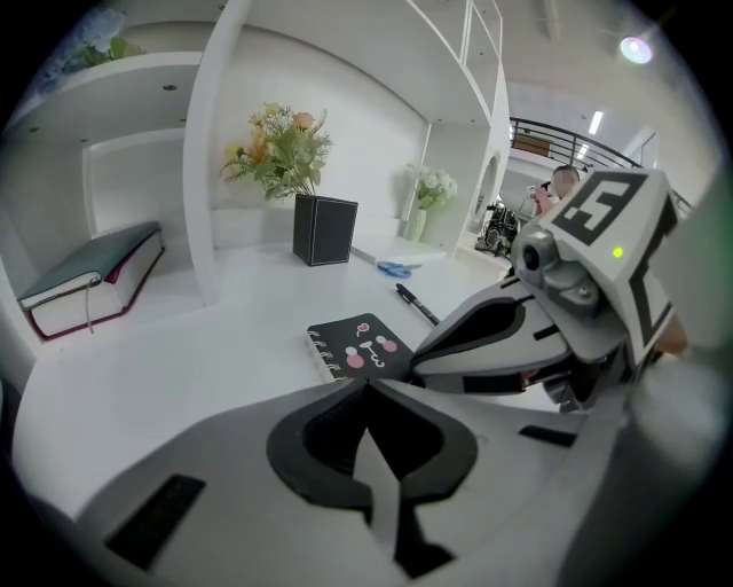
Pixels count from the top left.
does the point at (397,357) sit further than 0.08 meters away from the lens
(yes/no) yes
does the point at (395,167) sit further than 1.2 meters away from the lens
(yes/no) no
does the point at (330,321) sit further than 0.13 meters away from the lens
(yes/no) yes
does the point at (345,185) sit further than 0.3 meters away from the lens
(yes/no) yes
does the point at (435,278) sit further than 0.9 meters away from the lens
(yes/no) no
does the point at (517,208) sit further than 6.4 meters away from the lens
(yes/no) no
